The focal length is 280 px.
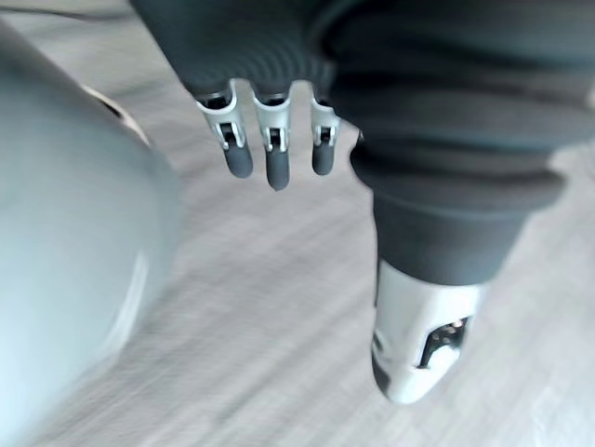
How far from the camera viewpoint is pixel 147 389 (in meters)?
0.537

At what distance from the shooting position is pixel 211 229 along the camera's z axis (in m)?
0.581

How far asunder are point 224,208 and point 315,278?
0.945 ft

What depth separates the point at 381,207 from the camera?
0.062 m

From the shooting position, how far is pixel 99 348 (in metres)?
0.153

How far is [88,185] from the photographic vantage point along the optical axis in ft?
0.431

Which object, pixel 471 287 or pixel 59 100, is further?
pixel 59 100

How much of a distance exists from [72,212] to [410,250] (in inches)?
5.56

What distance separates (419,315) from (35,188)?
0.480 feet

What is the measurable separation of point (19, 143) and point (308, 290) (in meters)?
0.638

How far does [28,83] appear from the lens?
118 mm

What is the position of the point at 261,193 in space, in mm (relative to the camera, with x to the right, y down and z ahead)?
(-99, -85, 630)

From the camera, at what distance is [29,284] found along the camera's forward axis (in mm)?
112

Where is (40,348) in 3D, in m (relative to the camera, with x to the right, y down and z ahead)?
(-0.115, 0.051, 0.121)

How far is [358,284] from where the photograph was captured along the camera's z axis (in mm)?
797

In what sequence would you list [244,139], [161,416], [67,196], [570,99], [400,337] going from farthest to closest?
[161,416]
[244,139]
[67,196]
[400,337]
[570,99]

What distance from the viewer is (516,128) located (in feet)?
0.150

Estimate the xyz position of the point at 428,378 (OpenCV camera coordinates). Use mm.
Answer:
(35, 43, 82)

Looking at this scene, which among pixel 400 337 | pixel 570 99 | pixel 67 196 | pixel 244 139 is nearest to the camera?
pixel 570 99

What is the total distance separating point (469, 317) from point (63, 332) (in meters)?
0.164

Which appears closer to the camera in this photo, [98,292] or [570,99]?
[570,99]

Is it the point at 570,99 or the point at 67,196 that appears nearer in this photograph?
the point at 570,99

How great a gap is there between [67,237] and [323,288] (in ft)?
2.109
